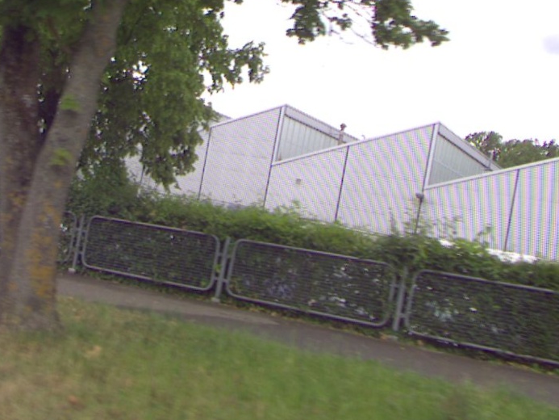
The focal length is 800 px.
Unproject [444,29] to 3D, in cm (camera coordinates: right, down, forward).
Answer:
(166, -180, 857)

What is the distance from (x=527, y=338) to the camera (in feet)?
32.6

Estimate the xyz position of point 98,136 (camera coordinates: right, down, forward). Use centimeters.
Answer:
(-344, -135, 1487)

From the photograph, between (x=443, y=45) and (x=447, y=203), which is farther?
(x=447, y=203)

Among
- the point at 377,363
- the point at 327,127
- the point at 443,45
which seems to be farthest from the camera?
the point at 327,127

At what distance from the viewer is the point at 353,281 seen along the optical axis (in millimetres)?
10689

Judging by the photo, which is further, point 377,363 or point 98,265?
point 98,265

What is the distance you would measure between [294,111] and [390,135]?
6713 mm

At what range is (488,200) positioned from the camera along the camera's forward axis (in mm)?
43490

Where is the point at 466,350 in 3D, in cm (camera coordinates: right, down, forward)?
(220, 162, 1021)

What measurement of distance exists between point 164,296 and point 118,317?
12.2ft

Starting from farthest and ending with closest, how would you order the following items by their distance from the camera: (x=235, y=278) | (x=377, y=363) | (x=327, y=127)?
(x=327, y=127) → (x=235, y=278) → (x=377, y=363)

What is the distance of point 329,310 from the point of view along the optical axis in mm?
11013

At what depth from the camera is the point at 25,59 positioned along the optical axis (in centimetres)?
629

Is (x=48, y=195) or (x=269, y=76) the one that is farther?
(x=269, y=76)

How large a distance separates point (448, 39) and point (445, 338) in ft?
12.2

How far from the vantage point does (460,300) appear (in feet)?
33.6

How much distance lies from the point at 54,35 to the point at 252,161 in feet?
141

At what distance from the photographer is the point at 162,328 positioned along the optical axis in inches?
284

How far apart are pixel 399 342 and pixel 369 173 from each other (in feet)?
118

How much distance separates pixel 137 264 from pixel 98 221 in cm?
98

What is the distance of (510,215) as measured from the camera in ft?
141

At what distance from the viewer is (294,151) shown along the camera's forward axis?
166ft
